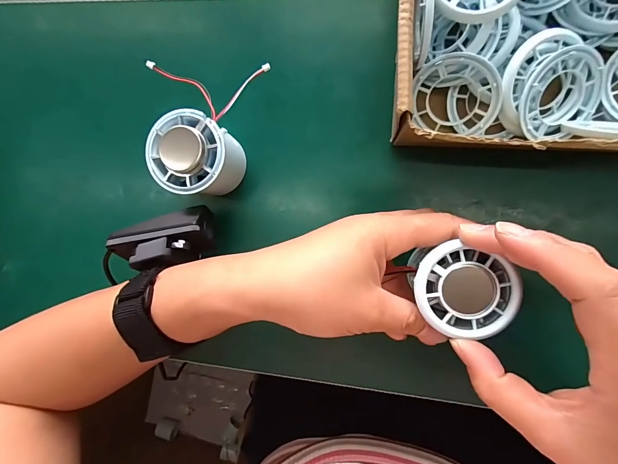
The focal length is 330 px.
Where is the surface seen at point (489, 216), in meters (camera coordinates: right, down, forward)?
(0.131, -0.011, 0.245)

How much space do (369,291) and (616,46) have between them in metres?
0.22

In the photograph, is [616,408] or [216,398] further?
[216,398]

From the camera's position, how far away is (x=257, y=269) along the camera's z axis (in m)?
0.19

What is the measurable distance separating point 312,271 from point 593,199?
20.7 centimetres

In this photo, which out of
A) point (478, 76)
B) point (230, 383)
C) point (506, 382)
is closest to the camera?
point (506, 382)

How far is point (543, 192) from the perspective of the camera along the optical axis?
0.784ft

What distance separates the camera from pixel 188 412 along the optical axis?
103.2 centimetres

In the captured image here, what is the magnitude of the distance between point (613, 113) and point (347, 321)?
0.712ft

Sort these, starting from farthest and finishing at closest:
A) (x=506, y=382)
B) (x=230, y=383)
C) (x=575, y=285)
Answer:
(x=230, y=383) → (x=506, y=382) → (x=575, y=285)

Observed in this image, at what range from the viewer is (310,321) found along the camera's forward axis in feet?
0.61

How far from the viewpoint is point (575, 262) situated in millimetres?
139

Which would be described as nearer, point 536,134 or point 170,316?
point 170,316

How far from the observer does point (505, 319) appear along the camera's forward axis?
19.0cm

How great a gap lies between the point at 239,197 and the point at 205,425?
3.387 feet

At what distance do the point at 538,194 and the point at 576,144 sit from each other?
7.2 centimetres

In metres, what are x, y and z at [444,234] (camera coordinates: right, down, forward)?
(0.080, 0.002, 0.199)

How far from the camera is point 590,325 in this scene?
5.50 inches

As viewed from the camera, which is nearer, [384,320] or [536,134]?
[384,320]

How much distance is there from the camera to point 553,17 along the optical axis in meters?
0.22

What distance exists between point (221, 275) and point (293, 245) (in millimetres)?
44

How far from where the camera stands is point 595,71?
21.0 centimetres

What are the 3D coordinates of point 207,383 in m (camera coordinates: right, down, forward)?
(-0.320, 0.476, 1.048)
